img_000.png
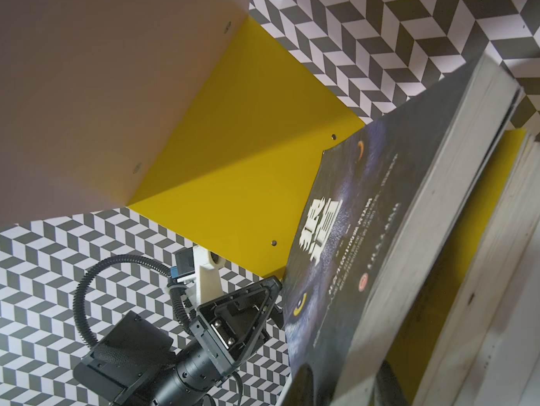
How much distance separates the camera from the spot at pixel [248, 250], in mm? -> 288 millimetres.
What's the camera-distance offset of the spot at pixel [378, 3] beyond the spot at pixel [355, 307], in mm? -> 150 millimetres.
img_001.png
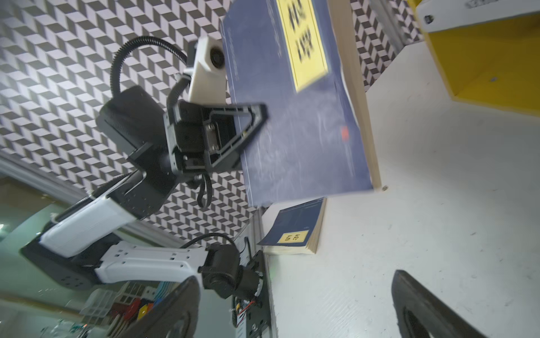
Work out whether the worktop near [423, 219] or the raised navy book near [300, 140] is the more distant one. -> The worktop.
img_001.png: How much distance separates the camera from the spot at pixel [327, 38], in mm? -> 119 millimetres.
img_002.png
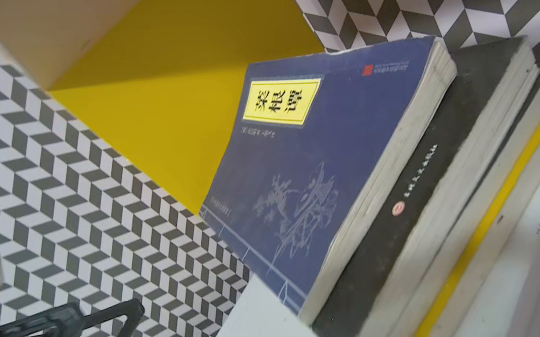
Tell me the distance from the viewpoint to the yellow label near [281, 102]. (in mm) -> 256 millimetres.
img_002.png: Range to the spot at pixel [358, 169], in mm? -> 172 millimetres.
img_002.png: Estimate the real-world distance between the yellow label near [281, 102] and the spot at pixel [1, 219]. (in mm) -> 466 millimetres.
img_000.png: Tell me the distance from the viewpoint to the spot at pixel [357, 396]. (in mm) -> 65 millimetres.
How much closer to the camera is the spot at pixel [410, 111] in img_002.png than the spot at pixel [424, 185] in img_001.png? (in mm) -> 124 millimetres.
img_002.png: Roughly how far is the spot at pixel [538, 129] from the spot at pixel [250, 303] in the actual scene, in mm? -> 494 millimetres.
